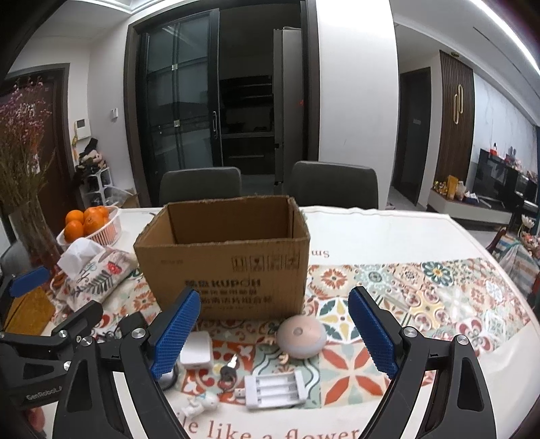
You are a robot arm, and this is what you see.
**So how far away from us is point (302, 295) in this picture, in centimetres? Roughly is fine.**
28 centimetres.

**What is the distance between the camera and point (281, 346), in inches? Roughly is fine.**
10 inches.

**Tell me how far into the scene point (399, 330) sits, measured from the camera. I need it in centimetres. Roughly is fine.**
7 centimetres.

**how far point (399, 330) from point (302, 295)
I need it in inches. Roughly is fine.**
9 inches.

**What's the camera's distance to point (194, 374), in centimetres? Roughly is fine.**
22 centimetres.

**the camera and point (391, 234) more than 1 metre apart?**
No.

